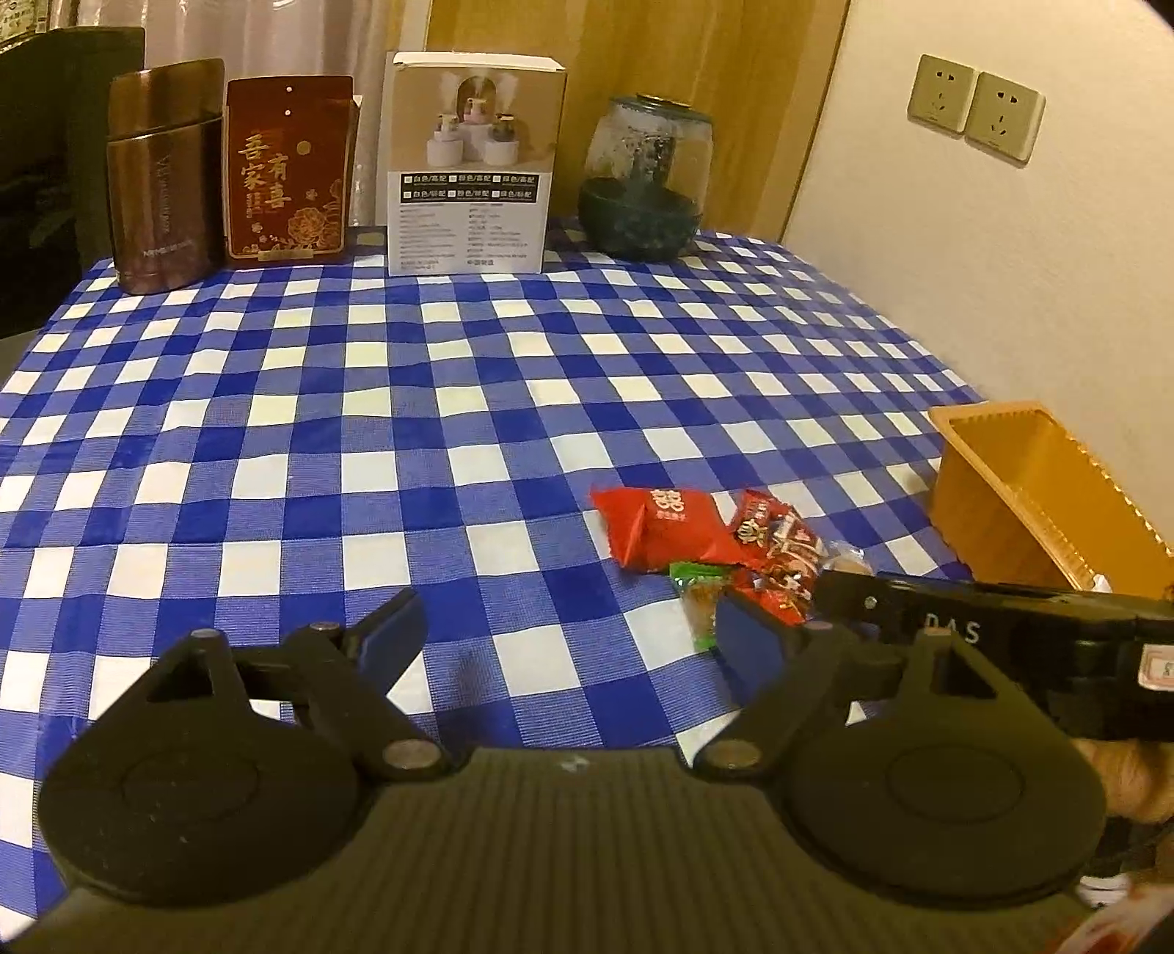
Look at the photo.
1. With the gripper opened to 1.3 cm, will the large red foil packet at column 654, row 528 fit between the fingers?
no
2. Could you work out the distance between the large red foil packet at column 654, row 528 and the orange tray at column 1012, row 498, in centimeters? No need to be exact.
around 20 cm
